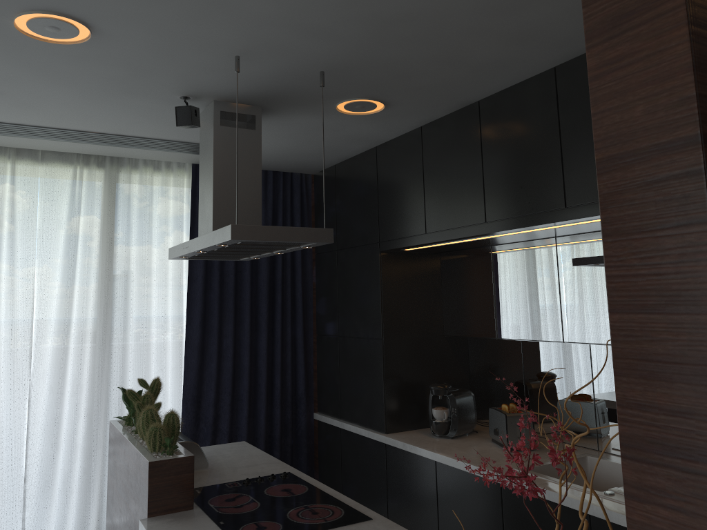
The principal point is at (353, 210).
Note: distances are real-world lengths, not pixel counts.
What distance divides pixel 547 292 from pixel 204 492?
1.95 meters

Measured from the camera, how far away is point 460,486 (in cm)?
305

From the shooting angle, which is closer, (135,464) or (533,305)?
(135,464)

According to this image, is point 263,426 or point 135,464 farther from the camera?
point 263,426

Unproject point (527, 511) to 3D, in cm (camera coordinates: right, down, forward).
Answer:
(76, 131, 267)

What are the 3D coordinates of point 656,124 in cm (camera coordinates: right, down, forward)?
(28, -8, 56)

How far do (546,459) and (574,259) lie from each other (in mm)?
1003

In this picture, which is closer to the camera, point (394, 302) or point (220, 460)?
point (220, 460)

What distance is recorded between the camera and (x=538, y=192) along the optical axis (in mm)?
2703

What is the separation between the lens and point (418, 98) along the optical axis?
305 centimetres

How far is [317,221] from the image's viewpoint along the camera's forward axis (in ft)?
15.2

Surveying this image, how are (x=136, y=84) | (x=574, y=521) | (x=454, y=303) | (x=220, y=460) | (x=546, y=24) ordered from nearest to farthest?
(x=546, y=24), (x=574, y=521), (x=136, y=84), (x=220, y=460), (x=454, y=303)

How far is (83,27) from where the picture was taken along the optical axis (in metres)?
2.19

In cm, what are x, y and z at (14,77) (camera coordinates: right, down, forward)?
(-147, -58, 265)

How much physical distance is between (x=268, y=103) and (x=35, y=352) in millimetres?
2180

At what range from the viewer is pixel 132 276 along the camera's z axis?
13.5ft

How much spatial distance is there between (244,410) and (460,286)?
5.71ft

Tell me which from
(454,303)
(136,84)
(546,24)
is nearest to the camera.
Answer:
(546,24)

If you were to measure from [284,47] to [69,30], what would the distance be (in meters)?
0.78

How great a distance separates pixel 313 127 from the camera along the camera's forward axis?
350cm

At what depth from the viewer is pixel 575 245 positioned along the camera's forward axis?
10.2ft

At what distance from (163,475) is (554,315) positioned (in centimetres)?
203

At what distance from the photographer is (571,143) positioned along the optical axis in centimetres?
256
